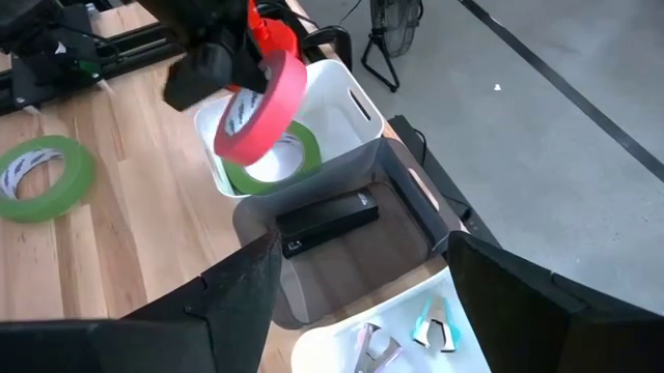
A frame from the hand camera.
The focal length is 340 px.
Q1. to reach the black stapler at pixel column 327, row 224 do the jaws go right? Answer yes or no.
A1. no

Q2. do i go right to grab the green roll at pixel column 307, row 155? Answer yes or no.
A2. no

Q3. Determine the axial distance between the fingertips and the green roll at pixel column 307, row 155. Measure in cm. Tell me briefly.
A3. About 31.8 centimeters.

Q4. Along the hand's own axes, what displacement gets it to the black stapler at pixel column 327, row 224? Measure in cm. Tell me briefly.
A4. It's 2.3 centimeters left, 11.1 centimeters down and 23.3 centimeters forward.

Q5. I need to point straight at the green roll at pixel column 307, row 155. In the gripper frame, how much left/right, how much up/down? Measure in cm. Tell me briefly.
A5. Go 5.0 centimeters left and 5.7 centimeters down.

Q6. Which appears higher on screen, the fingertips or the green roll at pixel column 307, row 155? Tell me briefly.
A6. The green roll at pixel column 307, row 155 is higher in the photo.

